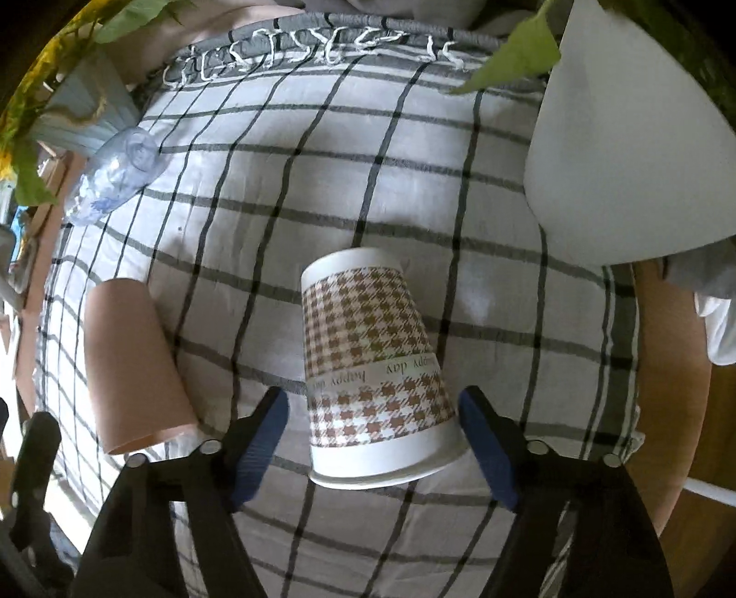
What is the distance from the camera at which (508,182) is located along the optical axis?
169mm

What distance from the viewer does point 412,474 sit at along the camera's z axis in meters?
0.088

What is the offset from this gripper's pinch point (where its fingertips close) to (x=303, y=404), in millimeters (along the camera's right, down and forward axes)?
(-41, 16, 29)

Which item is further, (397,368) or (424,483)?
(424,483)

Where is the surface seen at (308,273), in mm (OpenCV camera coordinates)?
(-29, -19, 125)

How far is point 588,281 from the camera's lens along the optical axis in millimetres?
154

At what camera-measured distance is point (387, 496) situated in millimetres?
147

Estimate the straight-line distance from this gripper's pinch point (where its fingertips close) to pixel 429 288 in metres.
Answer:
0.070

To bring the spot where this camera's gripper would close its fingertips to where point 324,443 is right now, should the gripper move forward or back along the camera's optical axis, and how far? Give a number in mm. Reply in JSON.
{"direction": "back", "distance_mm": 30}

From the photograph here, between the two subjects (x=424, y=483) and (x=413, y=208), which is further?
(x=413, y=208)

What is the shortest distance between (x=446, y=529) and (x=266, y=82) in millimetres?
410

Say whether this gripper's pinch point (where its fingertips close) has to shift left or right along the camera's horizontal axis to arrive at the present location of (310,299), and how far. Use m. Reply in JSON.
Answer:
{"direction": "left", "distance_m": 0.028}

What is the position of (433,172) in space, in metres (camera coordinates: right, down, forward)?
(0.042, -0.097, 0.173)

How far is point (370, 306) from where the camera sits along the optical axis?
4.37 inches

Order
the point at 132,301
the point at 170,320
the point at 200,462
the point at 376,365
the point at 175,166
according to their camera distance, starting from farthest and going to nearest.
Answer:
the point at 175,166 → the point at 170,320 → the point at 132,301 → the point at 376,365 → the point at 200,462

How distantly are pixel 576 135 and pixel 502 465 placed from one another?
138 mm

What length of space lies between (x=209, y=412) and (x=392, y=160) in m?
0.213

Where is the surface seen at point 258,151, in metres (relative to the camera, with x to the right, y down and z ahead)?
(-0.090, -0.131, 0.186)

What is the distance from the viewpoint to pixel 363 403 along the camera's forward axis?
0.096 m

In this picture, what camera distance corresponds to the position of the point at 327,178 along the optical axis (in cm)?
17.7

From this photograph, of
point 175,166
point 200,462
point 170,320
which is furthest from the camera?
point 175,166

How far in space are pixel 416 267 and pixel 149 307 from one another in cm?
18.8

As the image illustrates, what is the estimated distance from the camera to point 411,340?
0.110m

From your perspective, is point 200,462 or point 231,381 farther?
point 231,381

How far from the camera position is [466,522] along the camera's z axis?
0.139 m

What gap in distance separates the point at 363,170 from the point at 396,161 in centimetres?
2.4

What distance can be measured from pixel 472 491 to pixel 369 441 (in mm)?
104
